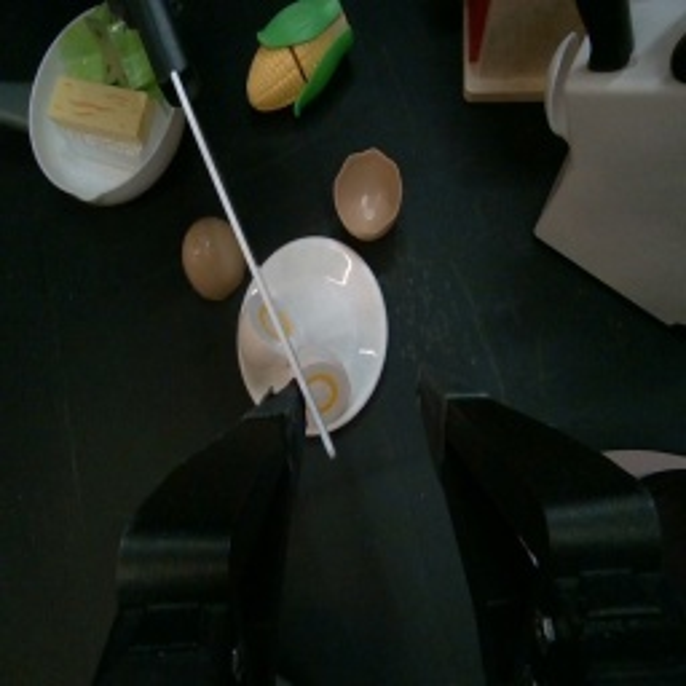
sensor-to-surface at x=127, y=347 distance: 29.5 cm
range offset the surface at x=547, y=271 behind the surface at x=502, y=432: 17.1 cm
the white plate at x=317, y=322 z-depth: 27.0 cm
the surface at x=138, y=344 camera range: 29.4 cm
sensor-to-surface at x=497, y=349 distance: 26.1 cm
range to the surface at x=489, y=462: 9.2 cm
